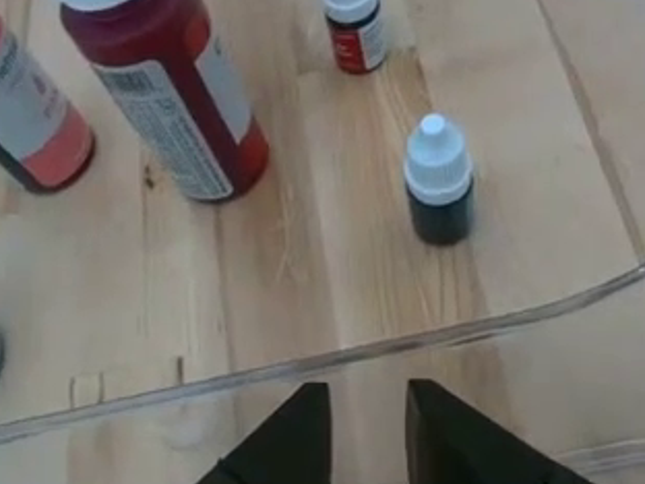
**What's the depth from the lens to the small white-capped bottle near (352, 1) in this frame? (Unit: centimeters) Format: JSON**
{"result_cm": 21.2}

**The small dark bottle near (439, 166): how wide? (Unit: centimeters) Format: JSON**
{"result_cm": 1.8}

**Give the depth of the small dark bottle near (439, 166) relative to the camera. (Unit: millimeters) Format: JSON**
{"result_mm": 172}

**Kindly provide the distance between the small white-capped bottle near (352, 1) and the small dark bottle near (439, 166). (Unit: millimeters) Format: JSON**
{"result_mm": 75}

